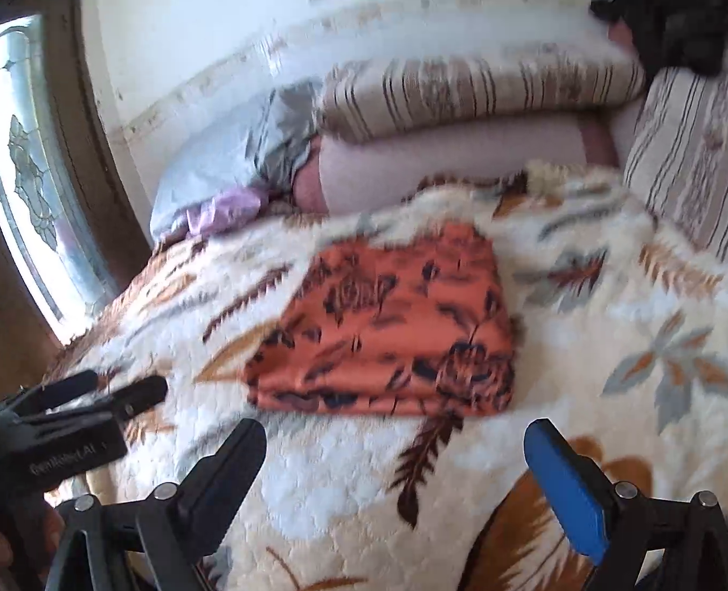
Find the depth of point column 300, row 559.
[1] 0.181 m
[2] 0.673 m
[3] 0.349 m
[1]
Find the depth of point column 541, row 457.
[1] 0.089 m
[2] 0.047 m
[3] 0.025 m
[1]
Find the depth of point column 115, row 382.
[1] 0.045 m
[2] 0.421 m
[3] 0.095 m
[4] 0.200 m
[2]
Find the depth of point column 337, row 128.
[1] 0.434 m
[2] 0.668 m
[2]
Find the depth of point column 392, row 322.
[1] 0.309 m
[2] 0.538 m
[1]
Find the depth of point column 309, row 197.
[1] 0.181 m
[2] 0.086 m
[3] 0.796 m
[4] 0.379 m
[3]
